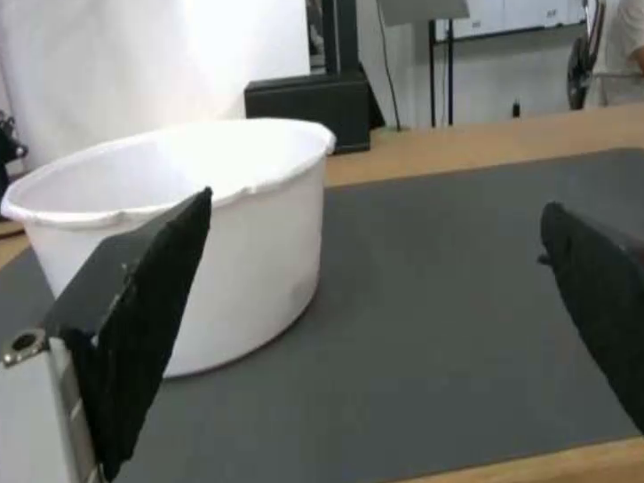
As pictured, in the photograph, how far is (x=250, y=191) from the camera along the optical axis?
0.821ft

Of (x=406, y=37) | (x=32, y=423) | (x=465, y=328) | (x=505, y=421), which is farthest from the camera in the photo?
(x=406, y=37)

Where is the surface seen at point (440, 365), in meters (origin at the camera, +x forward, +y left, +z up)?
(0.270, -0.074, -0.058)

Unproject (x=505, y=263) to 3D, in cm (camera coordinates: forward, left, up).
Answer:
(36.2, -15.7, -1.4)

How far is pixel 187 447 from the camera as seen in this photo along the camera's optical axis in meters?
0.237

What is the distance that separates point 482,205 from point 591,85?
2.102 m

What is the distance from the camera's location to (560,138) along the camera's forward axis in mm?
671

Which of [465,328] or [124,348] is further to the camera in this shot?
[465,328]

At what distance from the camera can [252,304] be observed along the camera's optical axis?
0.288m

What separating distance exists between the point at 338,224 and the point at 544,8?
2932 millimetres

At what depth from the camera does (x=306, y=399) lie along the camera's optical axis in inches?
10.18

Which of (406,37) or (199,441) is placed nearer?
(199,441)

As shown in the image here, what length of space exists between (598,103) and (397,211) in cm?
217.6

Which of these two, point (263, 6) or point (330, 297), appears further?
point (263, 6)

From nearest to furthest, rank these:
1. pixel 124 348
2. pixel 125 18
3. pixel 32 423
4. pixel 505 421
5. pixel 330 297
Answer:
pixel 32 423, pixel 124 348, pixel 505 421, pixel 330 297, pixel 125 18

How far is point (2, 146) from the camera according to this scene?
644 millimetres

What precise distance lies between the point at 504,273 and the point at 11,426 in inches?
13.52

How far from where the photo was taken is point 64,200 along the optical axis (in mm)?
350

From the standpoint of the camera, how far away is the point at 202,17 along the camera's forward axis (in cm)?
77.9

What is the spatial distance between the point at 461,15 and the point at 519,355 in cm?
174.9

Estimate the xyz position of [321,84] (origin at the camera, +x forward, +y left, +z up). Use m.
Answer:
(0.698, 0.000, 0.192)

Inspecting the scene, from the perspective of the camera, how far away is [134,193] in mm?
409

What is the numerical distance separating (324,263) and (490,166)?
12.15 inches
